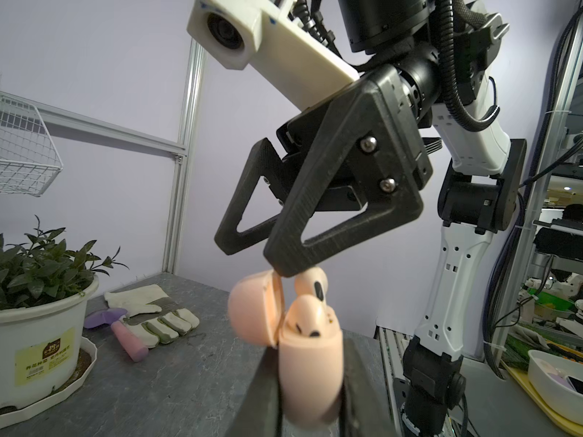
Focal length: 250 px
[INFO] the round lid breadth (cm): 1.9
[INFO] camera-to-pale pink charging case distance (cm): 6.9
